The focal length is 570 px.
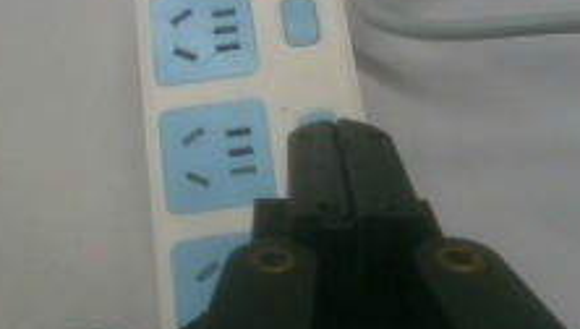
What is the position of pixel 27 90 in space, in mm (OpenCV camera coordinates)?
(-100, -29, 214)

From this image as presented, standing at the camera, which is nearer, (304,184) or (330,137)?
(304,184)

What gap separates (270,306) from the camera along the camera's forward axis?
0.065 m

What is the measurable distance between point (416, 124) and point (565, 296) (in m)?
0.078

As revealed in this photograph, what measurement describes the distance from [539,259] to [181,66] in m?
0.140

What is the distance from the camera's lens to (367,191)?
8.9cm

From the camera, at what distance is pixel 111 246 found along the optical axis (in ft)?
0.666

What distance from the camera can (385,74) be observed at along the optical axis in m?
0.214

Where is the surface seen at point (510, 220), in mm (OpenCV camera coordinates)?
(78, 20, 204)

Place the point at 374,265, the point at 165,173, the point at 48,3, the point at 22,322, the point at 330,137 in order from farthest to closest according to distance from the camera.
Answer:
1. the point at 48,3
2. the point at 22,322
3. the point at 165,173
4. the point at 330,137
5. the point at 374,265

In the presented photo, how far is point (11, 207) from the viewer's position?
20.6 cm

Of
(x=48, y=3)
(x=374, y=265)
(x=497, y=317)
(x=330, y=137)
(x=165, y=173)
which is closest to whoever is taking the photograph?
(x=497, y=317)

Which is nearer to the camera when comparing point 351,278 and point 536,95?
point 351,278

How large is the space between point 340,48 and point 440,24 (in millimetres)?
33

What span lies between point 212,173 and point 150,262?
0.155ft

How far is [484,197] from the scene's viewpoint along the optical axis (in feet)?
0.674

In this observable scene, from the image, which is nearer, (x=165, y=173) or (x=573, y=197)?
(x=165, y=173)

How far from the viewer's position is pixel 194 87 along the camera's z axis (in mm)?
183

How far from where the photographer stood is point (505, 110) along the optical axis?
0.692ft

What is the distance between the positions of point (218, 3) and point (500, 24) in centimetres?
9.3

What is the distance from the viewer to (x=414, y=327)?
75 mm

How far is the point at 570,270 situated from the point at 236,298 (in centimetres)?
17.1

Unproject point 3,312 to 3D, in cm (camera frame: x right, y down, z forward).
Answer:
(-9.9, 5.1, 19.9)
